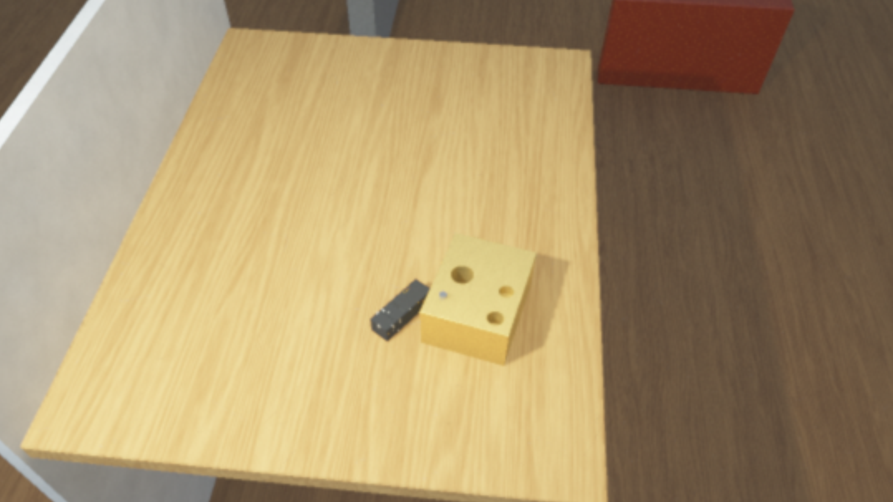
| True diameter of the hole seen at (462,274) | 3.1 centimeters |
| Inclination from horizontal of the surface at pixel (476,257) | 0° |
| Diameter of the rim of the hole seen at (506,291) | 2.0 centimeters |
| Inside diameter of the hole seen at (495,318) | 2.2 centimeters |
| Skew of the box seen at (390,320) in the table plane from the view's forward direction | 40° |
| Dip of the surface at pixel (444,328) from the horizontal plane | 90° |
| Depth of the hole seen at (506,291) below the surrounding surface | 1.6 centimeters |
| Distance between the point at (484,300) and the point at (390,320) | 12.7 centimeters |
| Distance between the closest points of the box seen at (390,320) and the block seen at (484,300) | 0.8 centimeters |
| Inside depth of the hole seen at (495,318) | 2.5 centimeters |
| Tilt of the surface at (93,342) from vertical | 90° |
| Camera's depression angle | 49° |
